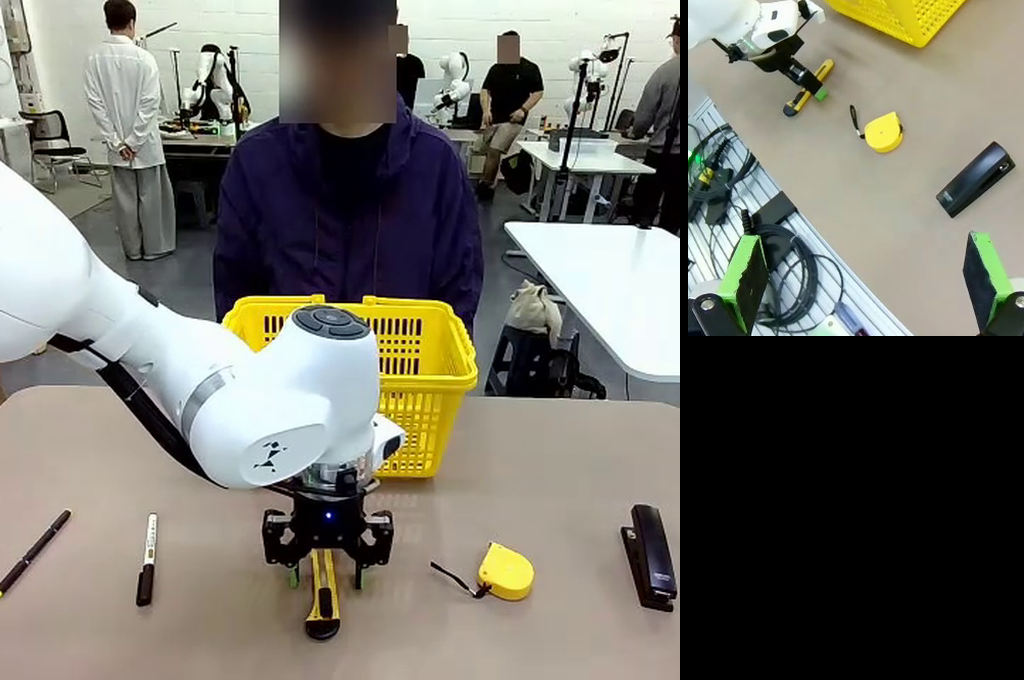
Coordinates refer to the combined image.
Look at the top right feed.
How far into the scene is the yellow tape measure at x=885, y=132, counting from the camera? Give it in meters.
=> Somewhere near 0.591 m.
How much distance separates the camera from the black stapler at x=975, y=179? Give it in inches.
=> Looks like 18.5 in.
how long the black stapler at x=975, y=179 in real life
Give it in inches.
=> Probably 4.4 in.
